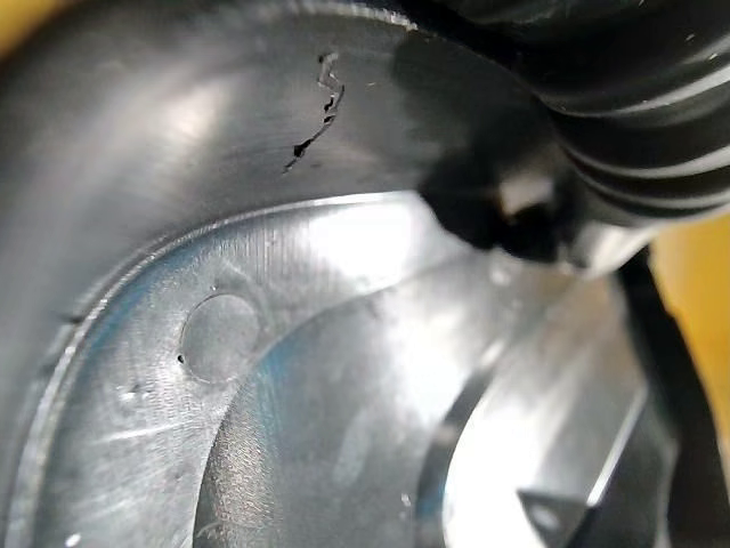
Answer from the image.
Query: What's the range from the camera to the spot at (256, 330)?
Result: approximately 8.4 centimeters
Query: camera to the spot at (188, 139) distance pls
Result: approximately 6.5 centimeters
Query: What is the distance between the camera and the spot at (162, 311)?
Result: approximately 7.1 centimeters
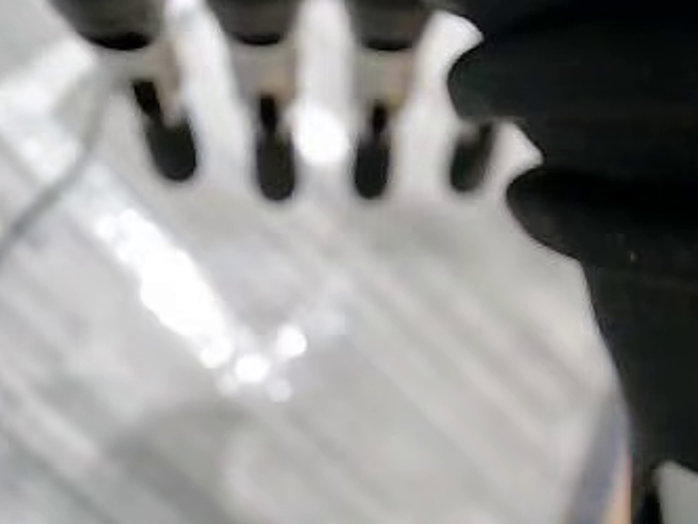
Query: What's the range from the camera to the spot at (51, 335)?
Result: approximately 53.6 centimeters
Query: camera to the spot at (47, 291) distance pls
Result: approximately 54.7 centimeters
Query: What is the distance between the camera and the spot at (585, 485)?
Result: approximately 73.9 centimeters
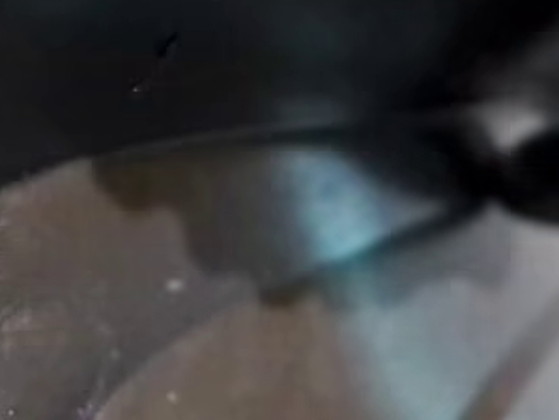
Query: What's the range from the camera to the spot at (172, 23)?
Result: approximately 7.7 centimeters
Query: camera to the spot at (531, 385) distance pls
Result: approximately 11.8 centimeters
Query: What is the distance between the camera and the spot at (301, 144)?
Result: approximately 9.9 centimeters
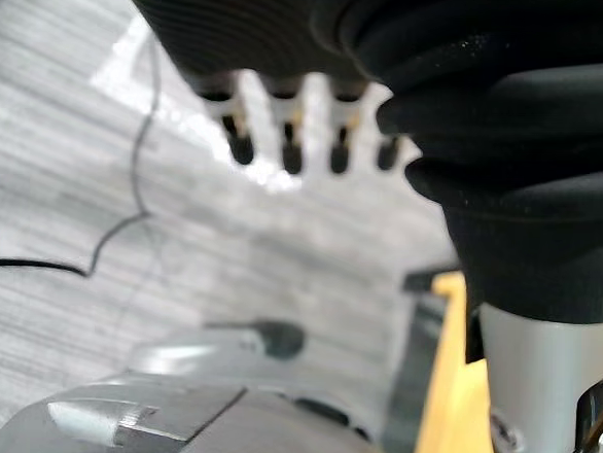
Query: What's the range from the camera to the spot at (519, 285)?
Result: approximately 6.6 centimeters
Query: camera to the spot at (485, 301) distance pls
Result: approximately 7.5 centimeters
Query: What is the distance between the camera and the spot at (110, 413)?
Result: approximately 11.5 centimeters
